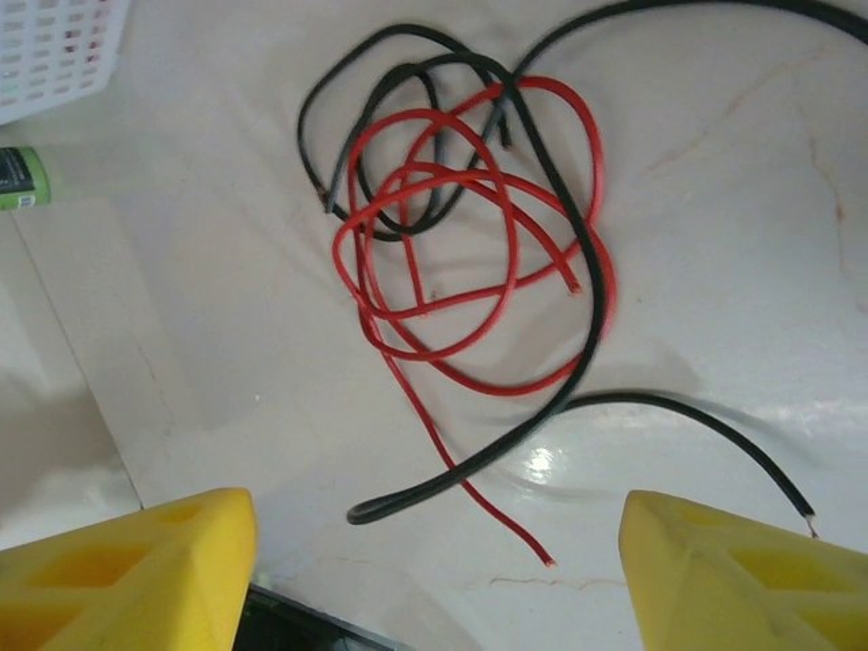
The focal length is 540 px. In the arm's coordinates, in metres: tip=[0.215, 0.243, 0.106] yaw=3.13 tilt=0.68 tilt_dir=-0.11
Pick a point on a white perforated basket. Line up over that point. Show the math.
White perforated basket: at (58, 44)
Spot straight below the gripper: (634, 342)
Offset right in the image ~ -0.267 m
Offset up in the image ~ 0.092 m
Image right, in the arm's axes = (cos(yaw), sin(yaw)) = (cos(3.13), sin(3.13)) = (-1.000, 0.012)
Image up, in the arm's axes = (-sin(yaw), cos(yaw)) = (-0.012, -1.000)
Move = offset right * image right + offset up * image up = -0.267 * (-1.000, 0.012) + 0.092 * (-0.012, -1.000) = (0.266, -0.095) m
New position = tip + move = (0.215, 0.243) + (0.266, -0.095) = (0.481, 0.148) m
Distance to move = sqrt(0.266**2 + (-0.095)**2) = 0.282 m
Lined up already (within 0.02 m)? 0.282 >= 0.02, so no
